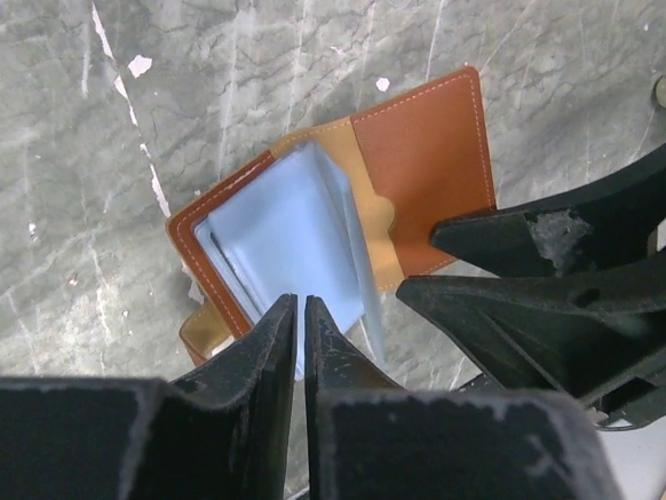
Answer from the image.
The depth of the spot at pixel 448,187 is 222 mm.
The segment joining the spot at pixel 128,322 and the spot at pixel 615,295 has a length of 184 mm.
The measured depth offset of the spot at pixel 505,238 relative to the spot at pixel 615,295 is 78 mm.
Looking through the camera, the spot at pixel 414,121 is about 198 mm away.
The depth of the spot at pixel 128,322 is 193 mm.
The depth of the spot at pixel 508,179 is 289 mm.
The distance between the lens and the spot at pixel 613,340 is 150 mm.
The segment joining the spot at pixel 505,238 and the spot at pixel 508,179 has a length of 88 mm.
